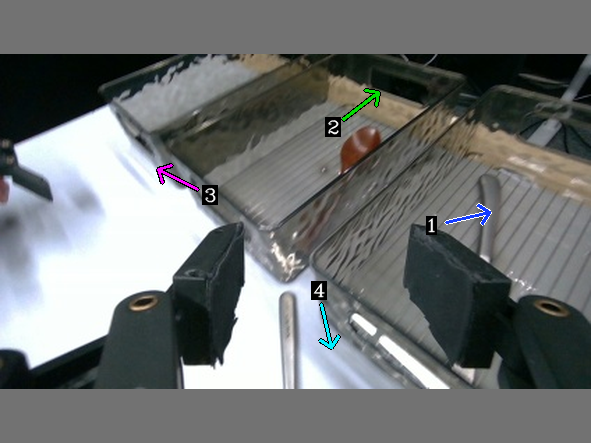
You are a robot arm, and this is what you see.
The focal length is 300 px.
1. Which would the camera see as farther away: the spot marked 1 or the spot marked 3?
The spot marked 3 is the more distant one.
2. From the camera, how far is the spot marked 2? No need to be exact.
About 38 cm from the camera.
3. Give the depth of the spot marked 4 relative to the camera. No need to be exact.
The depth is 22 cm.
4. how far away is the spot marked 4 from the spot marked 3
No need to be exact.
The distance is about 30 cm.
